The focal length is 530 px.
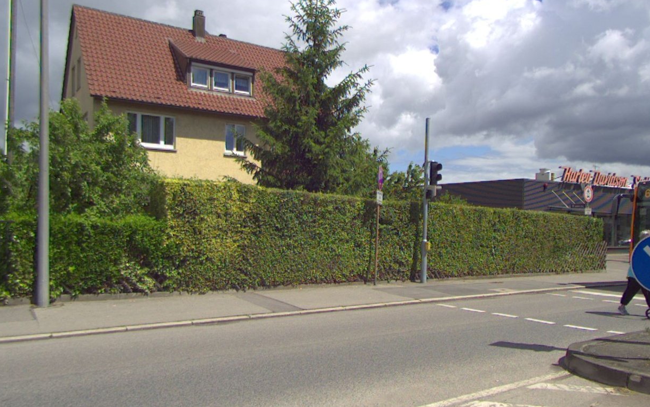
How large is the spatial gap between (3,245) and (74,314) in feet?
6.35

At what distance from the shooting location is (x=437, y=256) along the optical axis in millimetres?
14755

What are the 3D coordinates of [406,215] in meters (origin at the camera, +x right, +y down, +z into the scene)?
(2.16, 0.31, 14.04)

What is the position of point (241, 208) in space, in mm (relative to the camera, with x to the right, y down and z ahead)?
(-1760, 104, 11028)

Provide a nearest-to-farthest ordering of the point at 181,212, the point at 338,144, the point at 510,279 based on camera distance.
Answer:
1. the point at 181,212
2. the point at 510,279
3. the point at 338,144

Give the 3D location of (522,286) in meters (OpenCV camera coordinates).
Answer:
(4.99, 2.01, 13.29)

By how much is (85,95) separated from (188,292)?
15312 mm

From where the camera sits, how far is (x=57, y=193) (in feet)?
34.3

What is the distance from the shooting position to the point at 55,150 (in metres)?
9.36

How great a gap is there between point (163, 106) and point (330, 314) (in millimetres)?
17100

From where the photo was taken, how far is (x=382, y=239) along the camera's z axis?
44.3ft

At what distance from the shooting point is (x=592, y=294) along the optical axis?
12199mm

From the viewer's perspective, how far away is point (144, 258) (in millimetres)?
10007

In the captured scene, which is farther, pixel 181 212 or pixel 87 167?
pixel 181 212

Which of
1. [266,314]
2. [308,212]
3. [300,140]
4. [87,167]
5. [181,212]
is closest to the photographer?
[266,314]

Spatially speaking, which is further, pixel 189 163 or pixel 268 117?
pixel 189 163

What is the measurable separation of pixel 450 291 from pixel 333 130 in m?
5.64

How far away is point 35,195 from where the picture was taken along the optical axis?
8.73m

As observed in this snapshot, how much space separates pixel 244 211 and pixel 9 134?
14.7 feet

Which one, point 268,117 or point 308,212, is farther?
point 268,117

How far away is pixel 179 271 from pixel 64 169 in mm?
2764

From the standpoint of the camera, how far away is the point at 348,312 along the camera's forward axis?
29.9ft

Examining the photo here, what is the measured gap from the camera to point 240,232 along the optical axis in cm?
1105
